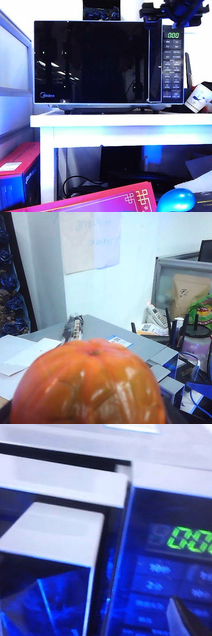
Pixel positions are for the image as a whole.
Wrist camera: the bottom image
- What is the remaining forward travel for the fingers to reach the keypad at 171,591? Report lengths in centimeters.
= 4.8
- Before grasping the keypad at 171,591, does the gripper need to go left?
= no
